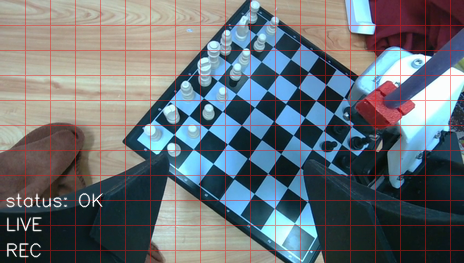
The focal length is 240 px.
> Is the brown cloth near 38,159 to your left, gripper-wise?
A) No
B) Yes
B) Yes
